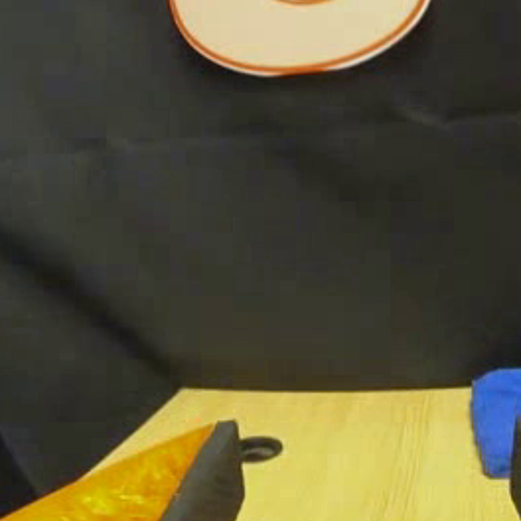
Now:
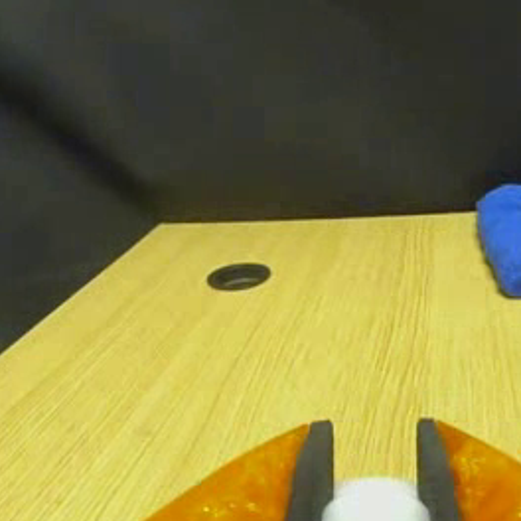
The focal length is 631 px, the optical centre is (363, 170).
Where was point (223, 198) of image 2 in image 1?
[241, 371]
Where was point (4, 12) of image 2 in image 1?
[37, 197]
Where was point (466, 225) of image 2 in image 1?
[461, 405]
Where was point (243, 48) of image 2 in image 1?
[258, 242]
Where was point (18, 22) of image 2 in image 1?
[50, 207]
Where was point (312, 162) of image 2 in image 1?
[323, 342]
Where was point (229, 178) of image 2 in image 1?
[248, 353]
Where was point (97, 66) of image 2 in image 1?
[125, 251]
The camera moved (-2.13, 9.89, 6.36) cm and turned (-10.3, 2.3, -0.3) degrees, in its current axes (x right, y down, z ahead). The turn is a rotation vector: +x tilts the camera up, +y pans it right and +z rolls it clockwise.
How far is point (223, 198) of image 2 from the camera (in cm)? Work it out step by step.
Same point in image 1: (241, 371)
Lens distortion: too large to triangulate
Depth ~ 64.4 cm
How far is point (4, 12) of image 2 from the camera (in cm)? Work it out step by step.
Same point in image 1: (37, 197)
Lens distortion: too large to triangulate
Depth ~ 54.5 cm
